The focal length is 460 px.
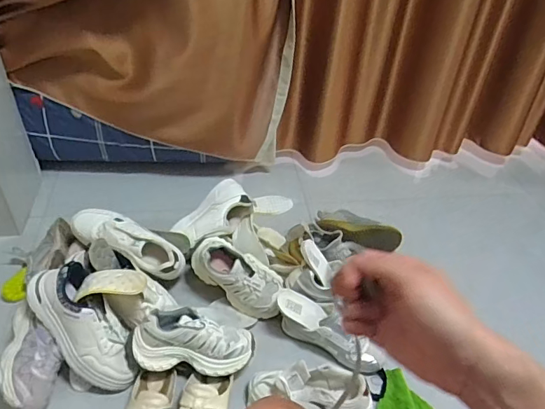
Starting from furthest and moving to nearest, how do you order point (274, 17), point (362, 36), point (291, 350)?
point (362, 36), point (274, 17), point (291, 350)

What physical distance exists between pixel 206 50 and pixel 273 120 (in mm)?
338

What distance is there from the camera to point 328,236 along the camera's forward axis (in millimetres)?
1270

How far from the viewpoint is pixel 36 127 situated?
141.2 centimetres

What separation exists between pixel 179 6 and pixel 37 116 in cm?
59.4

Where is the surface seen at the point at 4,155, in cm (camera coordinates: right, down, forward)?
(-74.8, -13.6, 127.2)

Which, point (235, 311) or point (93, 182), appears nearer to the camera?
point (235, 311)

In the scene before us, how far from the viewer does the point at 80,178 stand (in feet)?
5.061

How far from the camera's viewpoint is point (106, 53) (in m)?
1.220

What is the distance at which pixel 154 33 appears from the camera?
1.168 metres

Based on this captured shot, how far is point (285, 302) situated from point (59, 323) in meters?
0.479

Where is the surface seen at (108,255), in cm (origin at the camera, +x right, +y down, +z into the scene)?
(-37.2, 11.6, 103.8)

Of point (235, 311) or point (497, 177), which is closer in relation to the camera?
point (235, 311)

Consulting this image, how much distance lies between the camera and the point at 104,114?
1.378 metres

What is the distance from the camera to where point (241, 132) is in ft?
4.702

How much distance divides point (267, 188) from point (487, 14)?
2.833 feet

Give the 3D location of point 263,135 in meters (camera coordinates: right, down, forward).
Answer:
(-0.028, -0.224, 1.478)

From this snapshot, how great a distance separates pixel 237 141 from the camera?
1451mm

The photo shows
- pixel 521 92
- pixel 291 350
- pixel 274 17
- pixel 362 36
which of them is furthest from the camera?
pixel 521 92

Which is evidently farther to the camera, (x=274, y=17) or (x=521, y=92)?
(x=521, y=92)

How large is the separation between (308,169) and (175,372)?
90.8 cm

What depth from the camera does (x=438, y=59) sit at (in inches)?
59.34

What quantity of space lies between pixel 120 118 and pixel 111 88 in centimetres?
10.8
